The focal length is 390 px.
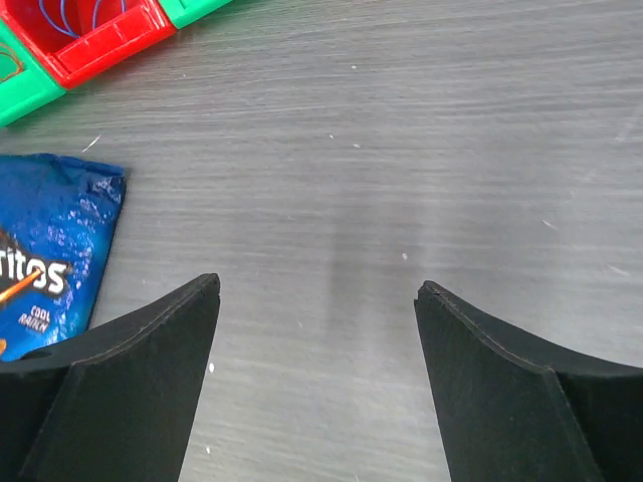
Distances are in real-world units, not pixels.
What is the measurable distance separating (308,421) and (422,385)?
0.086 metres

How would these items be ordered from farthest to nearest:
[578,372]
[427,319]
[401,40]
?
[401,40] → [427,319] → [578,372]

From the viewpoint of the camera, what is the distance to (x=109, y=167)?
339 mm

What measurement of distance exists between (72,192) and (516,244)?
354mm

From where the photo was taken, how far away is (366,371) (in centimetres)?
27.5

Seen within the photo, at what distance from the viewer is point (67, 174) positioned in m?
0.345

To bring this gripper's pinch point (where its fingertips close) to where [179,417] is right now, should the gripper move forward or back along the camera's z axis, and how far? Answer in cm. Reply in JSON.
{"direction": "back", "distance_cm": 3.8}

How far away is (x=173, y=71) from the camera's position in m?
0.351

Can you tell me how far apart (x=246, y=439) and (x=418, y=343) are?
0.147 m

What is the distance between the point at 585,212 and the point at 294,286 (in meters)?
0.202

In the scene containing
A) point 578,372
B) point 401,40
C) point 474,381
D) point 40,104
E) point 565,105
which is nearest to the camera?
point 578,372

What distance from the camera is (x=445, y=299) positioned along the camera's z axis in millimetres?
120

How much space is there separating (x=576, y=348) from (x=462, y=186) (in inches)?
4.91

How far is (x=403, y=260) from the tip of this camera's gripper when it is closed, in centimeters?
14.0

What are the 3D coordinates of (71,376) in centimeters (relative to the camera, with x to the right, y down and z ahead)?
(-4.1, 2.2, 6.4)

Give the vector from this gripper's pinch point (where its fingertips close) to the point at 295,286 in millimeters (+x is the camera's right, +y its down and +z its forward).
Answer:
(-18, 17, 147)

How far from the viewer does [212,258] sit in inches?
12.53

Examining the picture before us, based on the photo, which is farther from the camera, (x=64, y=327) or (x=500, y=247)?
(x=64, y=327)

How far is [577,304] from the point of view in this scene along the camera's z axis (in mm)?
244

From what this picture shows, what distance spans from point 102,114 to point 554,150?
0.381m

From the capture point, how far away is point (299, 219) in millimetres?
301

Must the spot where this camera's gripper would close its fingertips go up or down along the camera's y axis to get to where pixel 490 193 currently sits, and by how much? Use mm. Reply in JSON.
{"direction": "up", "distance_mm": 50}

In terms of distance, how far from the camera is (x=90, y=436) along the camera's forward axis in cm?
7.0

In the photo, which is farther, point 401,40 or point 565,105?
point 401,40

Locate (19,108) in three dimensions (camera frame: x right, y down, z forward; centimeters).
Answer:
(-27.6, -12.0, 35.4)

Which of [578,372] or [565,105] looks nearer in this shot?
[578,372]

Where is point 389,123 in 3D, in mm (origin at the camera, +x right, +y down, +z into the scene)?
(49, -87, 291)
